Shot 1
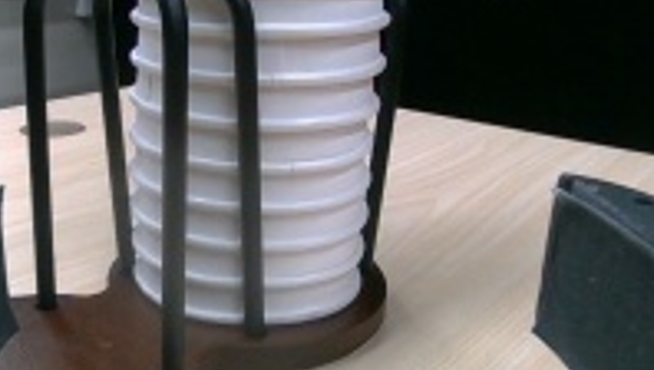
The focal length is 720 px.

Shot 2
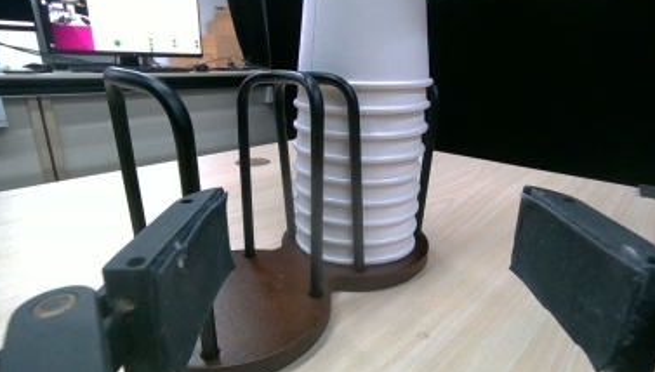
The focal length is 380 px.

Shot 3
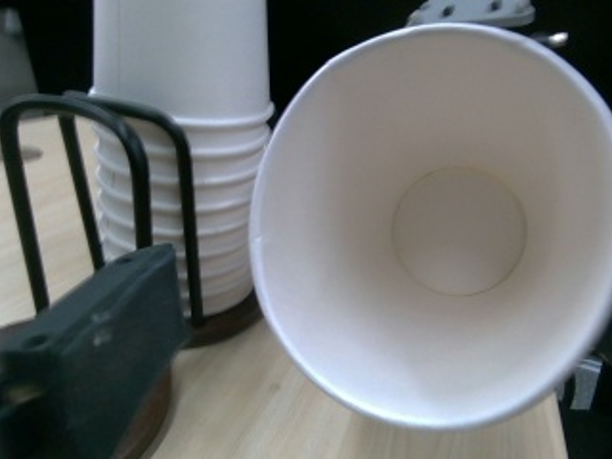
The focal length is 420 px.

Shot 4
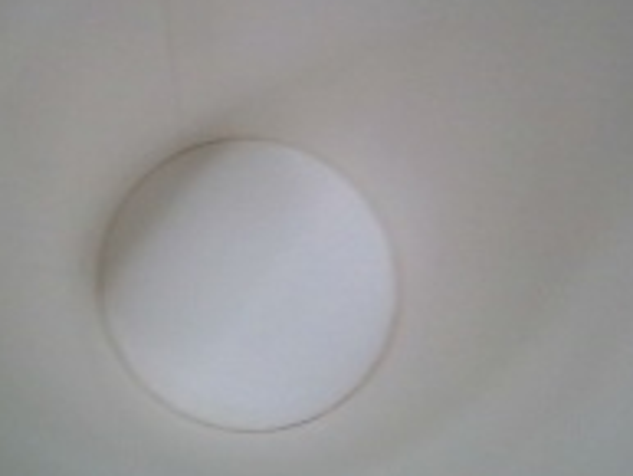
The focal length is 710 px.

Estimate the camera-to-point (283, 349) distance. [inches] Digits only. 5.3
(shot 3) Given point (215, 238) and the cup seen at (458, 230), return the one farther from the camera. point (215, 238)
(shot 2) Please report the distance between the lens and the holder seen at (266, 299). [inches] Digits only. 8.1
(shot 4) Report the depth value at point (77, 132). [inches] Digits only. 4.2
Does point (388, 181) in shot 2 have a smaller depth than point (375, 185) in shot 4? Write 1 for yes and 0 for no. 0
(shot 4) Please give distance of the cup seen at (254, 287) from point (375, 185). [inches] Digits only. 1.2
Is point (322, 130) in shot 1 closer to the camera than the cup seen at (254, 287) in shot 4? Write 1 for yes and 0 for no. 0
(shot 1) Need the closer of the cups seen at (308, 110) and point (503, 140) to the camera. cups seen at (308, 110)
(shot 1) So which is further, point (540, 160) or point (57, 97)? point (57, 97)
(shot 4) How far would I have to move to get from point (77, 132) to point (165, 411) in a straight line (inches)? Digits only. 1.9
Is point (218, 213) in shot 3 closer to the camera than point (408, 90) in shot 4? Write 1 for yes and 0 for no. 0
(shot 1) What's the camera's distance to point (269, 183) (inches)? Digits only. 8.8
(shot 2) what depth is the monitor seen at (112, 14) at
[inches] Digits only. 61.5
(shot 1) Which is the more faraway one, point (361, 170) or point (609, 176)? point (609, 176)
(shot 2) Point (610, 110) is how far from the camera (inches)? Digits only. 22.5
